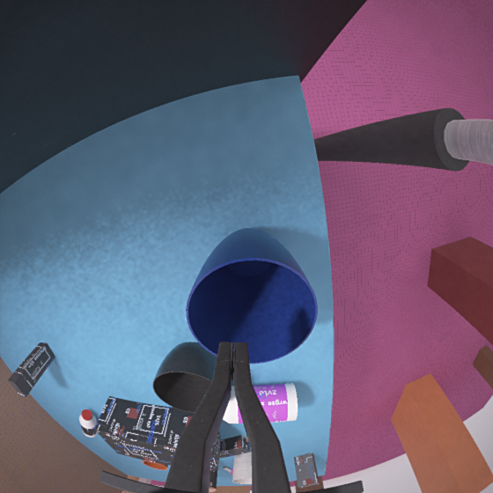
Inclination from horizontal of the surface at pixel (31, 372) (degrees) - 90 deg
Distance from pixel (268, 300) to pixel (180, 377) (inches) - 9.0in
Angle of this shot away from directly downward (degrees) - 20 deg
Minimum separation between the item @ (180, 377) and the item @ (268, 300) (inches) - 4.2in
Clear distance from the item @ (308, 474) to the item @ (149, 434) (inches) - 10.9in
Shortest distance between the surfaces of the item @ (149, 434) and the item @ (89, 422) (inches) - 3.5in
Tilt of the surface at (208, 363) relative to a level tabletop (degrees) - 84 deg
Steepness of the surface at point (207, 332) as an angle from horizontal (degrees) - 89 deg
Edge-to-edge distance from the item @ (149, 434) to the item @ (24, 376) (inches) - 5.8in
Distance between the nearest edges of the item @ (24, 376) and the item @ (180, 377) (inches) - 11.4in
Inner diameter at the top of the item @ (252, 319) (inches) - 3.6in
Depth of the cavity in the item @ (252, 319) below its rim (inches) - 5.0in
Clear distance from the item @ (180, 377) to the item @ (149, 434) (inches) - 4.3in
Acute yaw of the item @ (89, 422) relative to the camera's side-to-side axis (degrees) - 67 deg
